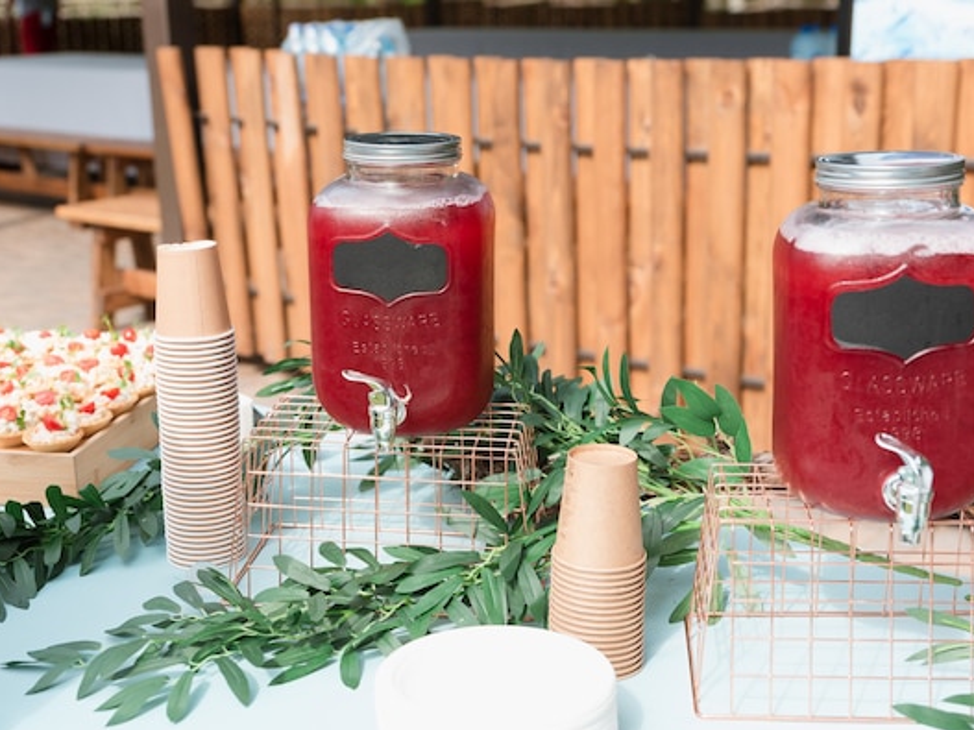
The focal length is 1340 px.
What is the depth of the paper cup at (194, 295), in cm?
135.8
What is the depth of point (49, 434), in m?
1.67
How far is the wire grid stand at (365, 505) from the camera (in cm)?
148.8
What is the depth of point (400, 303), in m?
1.28
